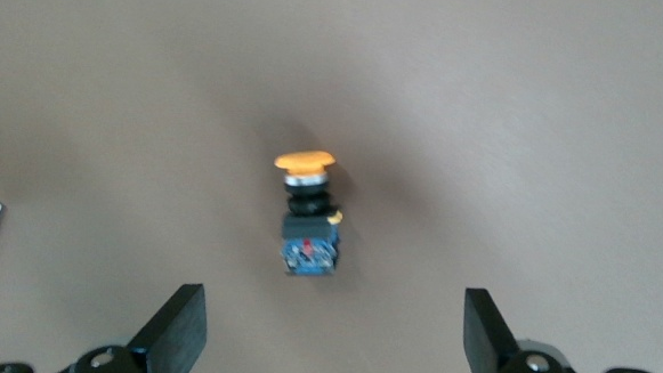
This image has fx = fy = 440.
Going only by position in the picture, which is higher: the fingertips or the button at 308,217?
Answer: The button at 308,217 is higher in the picture.
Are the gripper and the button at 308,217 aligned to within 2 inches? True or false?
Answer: true
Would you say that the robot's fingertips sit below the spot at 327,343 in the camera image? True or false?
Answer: False.
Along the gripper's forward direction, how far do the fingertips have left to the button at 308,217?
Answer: Estimated 12.7 centimeters.
